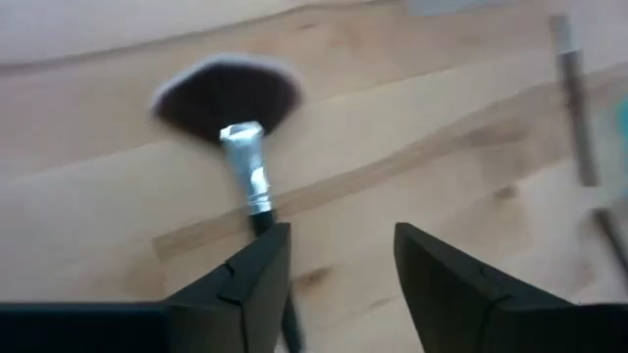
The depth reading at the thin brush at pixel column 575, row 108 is 24.7 centimeters.
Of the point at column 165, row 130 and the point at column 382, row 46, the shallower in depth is the point at column 165, row 130.
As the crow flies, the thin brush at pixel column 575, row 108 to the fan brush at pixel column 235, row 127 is 26.1 centimeters.
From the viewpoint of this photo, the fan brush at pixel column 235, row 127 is 15.9 centimeters away.
